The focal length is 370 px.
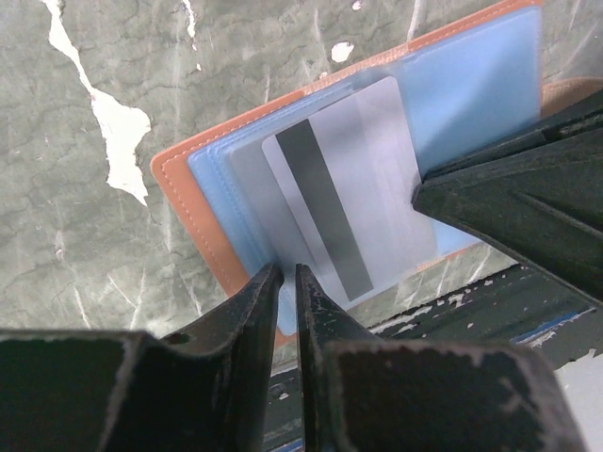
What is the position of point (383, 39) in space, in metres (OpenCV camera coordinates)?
(0.031, -0.069, 0.134)

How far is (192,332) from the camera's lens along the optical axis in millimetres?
76

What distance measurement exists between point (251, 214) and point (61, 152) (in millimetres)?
64

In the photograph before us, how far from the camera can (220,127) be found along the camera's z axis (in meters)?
0.13

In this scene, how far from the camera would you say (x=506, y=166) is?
12.4 centimetres

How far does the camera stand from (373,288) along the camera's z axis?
6.84 inches

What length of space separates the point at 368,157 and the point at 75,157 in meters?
0.10

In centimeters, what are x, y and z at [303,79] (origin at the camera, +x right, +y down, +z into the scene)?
(0.1, -5.3, 13.1)

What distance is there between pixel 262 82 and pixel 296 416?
0.18 meters

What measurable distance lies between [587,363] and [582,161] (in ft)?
0.85

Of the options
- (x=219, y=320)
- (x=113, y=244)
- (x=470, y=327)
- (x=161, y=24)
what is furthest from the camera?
(x=470, y=327)

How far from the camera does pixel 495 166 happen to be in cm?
12.8

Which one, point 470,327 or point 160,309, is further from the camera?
point 470,327

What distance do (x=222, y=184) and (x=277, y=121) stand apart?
28mm

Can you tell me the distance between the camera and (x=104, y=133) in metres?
0.12

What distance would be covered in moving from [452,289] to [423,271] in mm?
28

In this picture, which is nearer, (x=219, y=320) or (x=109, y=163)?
(x=219, y=320)

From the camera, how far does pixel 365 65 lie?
0.13 m

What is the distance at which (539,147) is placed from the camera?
4.75 inches

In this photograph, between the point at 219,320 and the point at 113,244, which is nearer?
the point at 219,320

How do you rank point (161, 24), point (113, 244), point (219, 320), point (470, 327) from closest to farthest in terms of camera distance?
1. point (219, 320)
2. point (161, 24)
3. point (113, 244)
4. point (470, 327)

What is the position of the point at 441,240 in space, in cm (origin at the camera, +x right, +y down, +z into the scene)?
(6.8, 0.6, 17.8)

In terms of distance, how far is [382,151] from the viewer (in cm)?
14.0
